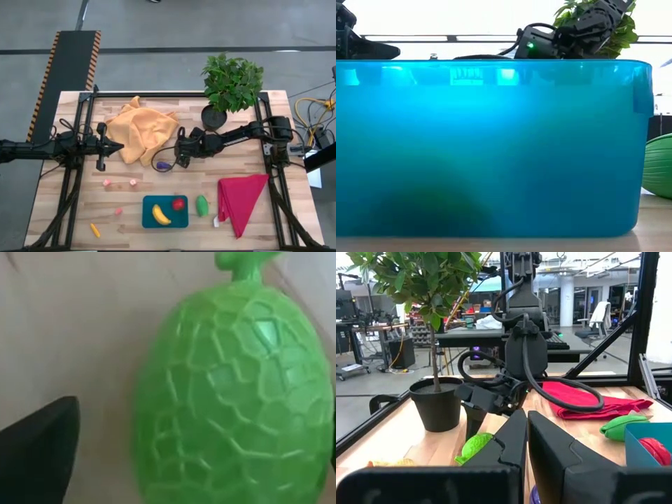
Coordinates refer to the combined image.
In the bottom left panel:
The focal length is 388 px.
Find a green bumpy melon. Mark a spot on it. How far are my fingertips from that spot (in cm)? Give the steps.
Where the fingertips would meet: at (211, 413), depth ~ 10.9 cm
Green bumpy melon: at (234, 414), depth ~ 8.1 cm
Ahead = object depth - fingertip depth = 8.1 - 10.9 = -2.8 cm
Right of the fingertips ~ 0.2 cm
Down from the fingertips ~ -0.5 cm
Total distance = sqrt(ahead**2 + right**2 + down**2) = sqrt((-2.8)**2 + 0.2**2 + (-0.5)**2) = 2.9 cm
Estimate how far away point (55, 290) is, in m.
0.116
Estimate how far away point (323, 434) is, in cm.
8.9
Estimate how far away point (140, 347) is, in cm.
12.0
